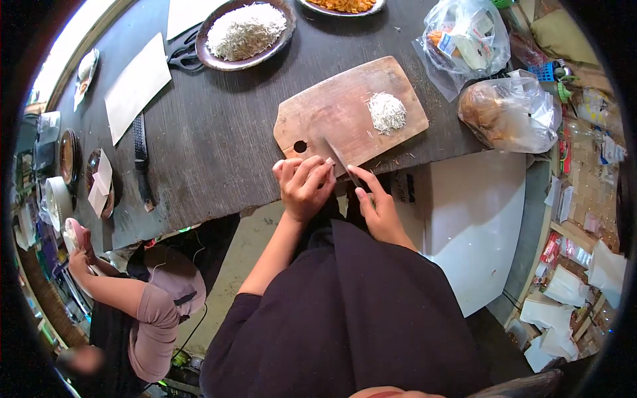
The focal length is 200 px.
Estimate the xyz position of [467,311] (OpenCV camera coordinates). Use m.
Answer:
(0.692, 0.495, 0.683)

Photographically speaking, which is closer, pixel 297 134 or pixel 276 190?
pixel 297 134

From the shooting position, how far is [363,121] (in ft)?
1.055

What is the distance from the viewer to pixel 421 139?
34.7 centimetres

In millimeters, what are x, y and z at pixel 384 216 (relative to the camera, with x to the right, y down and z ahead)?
(100, 15, 312)

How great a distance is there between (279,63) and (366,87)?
16.0 cm

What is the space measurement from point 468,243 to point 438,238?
15.9 cm

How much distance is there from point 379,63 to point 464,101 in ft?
0.644

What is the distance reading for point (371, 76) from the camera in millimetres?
297

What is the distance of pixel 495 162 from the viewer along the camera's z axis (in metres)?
0.520

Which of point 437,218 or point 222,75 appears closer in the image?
point 222,75

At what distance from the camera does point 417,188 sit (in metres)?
0.564

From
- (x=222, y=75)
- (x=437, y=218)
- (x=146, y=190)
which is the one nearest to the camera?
(x=222, y=75)

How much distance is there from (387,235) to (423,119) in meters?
0.227

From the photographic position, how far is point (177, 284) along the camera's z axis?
0.502 m

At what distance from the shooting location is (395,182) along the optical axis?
2.385 feet

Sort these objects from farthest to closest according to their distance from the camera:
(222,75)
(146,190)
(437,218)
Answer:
(437,218)
(146,190)
(222,75)

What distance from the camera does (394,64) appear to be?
0.291 m

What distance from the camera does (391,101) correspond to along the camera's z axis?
305mm

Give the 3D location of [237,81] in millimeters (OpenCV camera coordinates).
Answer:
(-150, -225, 292)

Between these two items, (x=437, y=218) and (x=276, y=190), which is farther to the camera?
(x=437, y=218)

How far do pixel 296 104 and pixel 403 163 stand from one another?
22.5 centimetres

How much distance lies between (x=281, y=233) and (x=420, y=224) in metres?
0.456
